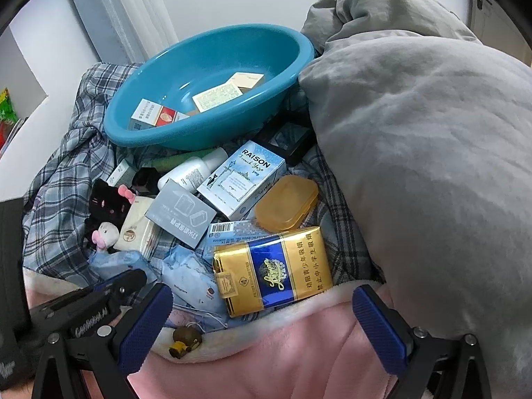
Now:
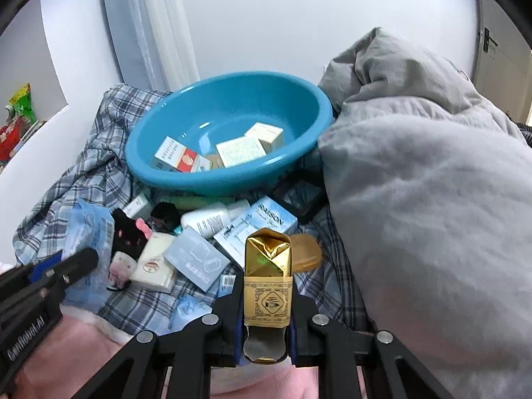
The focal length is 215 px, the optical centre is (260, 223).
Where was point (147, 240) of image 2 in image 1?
[130, 205]
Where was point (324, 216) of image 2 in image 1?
[313, 154]
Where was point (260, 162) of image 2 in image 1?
[237, 101]
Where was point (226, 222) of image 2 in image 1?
[206, 174]
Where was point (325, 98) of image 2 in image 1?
[305, 38]
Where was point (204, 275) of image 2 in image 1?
[191, 230]
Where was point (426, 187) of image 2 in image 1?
[421, 95]
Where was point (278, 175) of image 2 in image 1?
[261, 119]
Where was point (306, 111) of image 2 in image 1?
[286, 54]
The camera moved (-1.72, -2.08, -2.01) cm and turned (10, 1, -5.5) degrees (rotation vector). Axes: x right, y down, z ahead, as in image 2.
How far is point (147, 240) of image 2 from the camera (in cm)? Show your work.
In image 1: (130, 205)
Lens distortion: too large to triangulate
Depth: about 26.3 cm
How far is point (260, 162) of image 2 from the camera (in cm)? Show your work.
In image 1: (237, 101)
Lens distortion: too large to triangulate
Depth: about 21.9 cm
